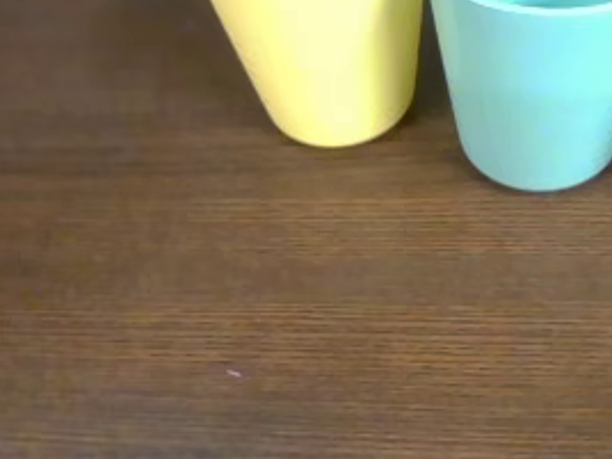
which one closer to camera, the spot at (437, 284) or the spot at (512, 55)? spot at (512, 55)
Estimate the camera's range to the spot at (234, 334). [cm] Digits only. 24.5
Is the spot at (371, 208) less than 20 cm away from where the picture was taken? no
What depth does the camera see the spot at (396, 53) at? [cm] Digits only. 25.3
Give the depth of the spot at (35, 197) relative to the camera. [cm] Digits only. 30.0
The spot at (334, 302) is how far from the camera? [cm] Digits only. 24.5
